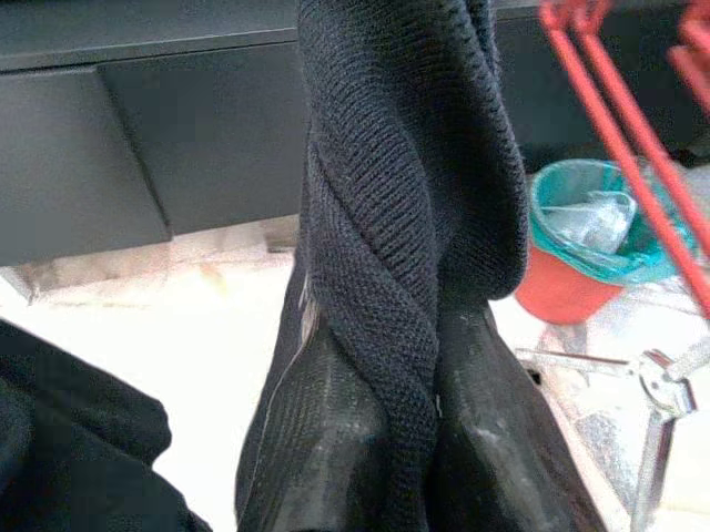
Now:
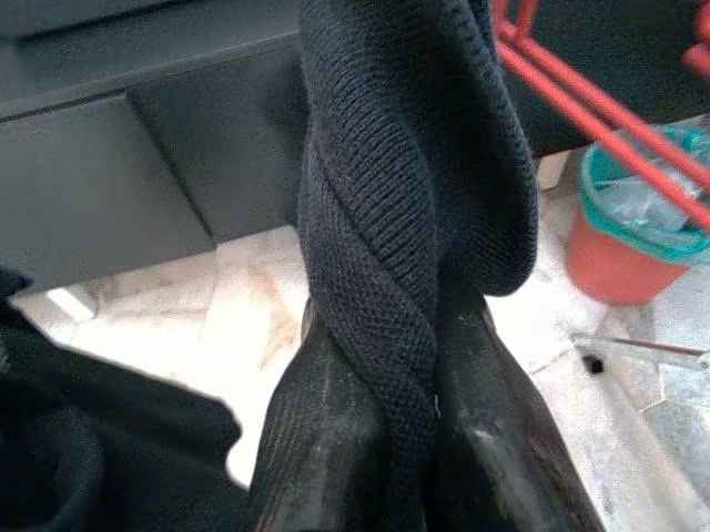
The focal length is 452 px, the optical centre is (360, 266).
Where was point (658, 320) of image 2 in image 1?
[591, 337]
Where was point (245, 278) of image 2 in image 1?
[197, 277]
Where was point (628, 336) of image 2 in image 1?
[564, 351]
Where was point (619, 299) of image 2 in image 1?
[558, 317]
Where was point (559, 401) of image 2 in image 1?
hidden
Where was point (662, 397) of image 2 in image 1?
[592, 409]
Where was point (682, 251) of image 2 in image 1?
[615, 271]
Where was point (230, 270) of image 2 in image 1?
[181, 268]
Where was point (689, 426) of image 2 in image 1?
[614, 437]
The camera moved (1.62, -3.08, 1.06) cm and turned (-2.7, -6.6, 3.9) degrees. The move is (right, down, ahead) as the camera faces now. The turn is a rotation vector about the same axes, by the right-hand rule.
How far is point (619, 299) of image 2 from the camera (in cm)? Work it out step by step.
Match in image 1: (558, 317)
Lens distortion: small
With the camera's turn undone = (558, 317) rotated by (2.7, 6.6, -3.9) degrees = (625, 282)
Disparity in y = 282 − 299 = -17 px
Pixels from centre = 282 − 266 = 16 px
Depth = (focal length × move down − pixels from centre × move ahead) / disparity = (452 × (-3.08) − 16 × 1.06) / (-17) = (-1392.16 − 16.96) / (-17) = -1409.12 / (-17) = 82.9 cm
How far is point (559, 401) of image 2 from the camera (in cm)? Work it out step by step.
Match in image 1: hidden, so can't triangulate
Depth by eye ≈ 78.1 cm
